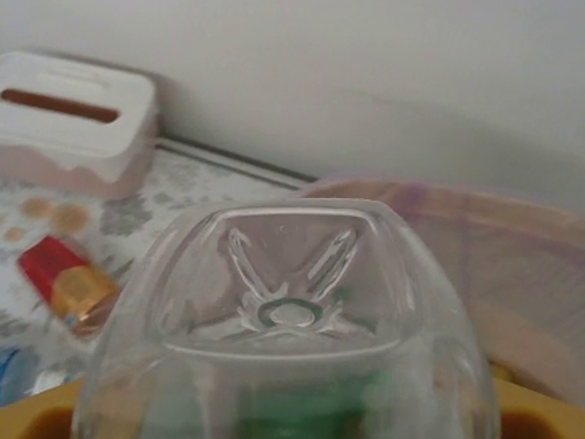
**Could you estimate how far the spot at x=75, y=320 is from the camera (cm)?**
Somewhere near 47.6 centimeters.

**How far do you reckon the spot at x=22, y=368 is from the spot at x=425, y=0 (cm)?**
Roughly 46.8 centimeters.

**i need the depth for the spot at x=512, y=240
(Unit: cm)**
Its depth is about 30.6 centimeters.

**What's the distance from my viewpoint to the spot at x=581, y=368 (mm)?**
It's 349 millimeters away.

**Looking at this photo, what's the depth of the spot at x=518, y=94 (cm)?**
Around 50.1 centimeters.

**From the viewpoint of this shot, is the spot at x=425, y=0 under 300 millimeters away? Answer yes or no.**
No.

